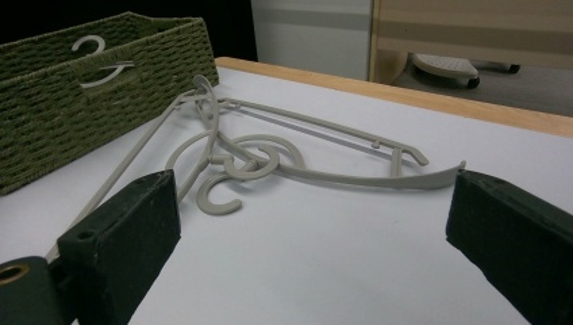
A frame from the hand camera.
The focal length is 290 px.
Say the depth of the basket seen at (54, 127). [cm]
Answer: It's roughly 38.3cm from the lens.
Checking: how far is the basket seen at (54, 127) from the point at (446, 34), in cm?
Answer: ~140.6cm
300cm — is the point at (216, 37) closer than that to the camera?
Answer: yes
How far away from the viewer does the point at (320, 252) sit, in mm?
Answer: 255mm or so.
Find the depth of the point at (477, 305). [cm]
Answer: Maybe 20.6cm.
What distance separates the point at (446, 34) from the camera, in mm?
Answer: Maybe 1246mm.
